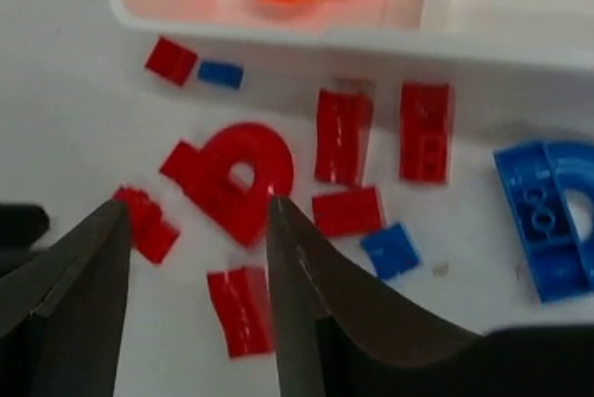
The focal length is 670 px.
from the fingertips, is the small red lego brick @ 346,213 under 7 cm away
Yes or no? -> no
